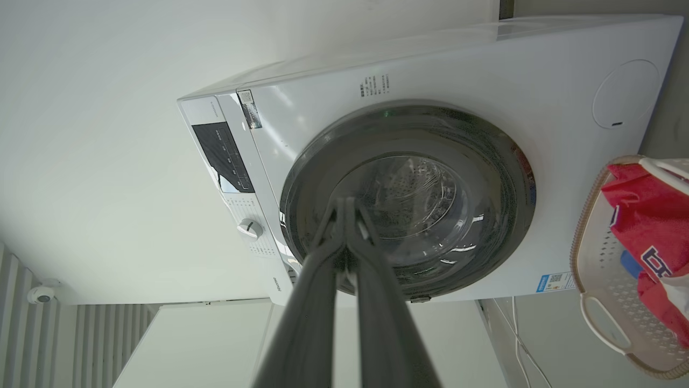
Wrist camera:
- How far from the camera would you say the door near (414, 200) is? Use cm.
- 58.3 cm
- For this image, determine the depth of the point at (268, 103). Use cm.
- 44.5 cm
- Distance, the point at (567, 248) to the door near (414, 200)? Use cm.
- 37.0 cm
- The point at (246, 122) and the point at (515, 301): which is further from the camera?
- the point at (515, 301)
